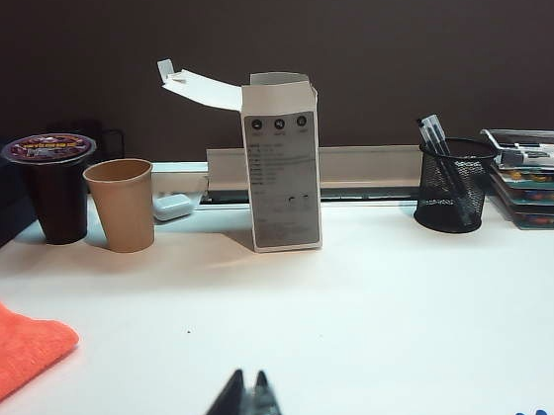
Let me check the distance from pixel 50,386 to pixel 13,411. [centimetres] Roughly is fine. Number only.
3
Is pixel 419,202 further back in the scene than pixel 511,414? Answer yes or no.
Yes
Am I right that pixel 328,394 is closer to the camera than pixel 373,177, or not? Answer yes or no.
Yes
